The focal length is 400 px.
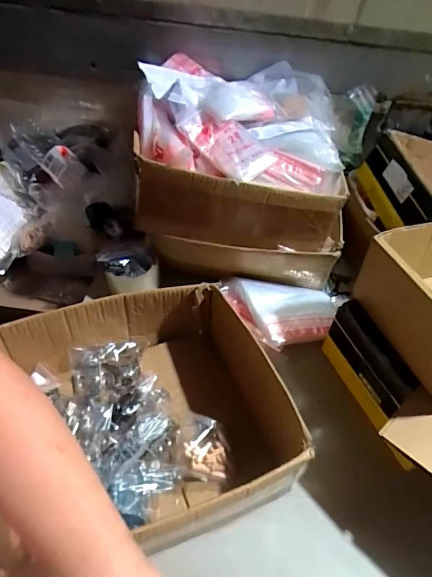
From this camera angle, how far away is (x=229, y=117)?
598 millimetres

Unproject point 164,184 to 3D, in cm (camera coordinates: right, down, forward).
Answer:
(-7.3, -14.6, 56.3)

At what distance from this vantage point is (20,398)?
315 millimetres

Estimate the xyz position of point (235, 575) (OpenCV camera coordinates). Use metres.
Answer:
(0.021, 0.310, 0.434)

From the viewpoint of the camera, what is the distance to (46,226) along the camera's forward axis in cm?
77.7

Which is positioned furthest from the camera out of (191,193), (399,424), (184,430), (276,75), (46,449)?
(276,75)

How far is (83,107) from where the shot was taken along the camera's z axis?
850 millimetres

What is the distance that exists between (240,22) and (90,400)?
2.114ft

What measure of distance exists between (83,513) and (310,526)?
0.29m

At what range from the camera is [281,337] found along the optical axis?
60.6cm

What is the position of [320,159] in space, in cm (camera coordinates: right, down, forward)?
(15.6, -19.2, 59.9)

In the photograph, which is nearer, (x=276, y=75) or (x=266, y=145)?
(x=266, y=145)

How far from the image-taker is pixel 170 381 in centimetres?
57.5

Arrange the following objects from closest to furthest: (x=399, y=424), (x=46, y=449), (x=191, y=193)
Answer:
1. (x=46, y=449)
2. (x=399, y=424)
3. (x=191, y=193)

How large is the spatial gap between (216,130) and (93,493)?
494 millimetres

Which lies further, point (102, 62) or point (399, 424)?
point (102, 62)

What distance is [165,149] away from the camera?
1.856ft

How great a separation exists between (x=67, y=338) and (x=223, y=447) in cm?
25.3

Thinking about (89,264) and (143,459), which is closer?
(143,459)

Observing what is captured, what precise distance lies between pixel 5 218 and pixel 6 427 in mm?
601

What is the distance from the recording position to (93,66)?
2.510ft

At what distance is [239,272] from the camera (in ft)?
2.25

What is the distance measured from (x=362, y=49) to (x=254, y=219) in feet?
1.22
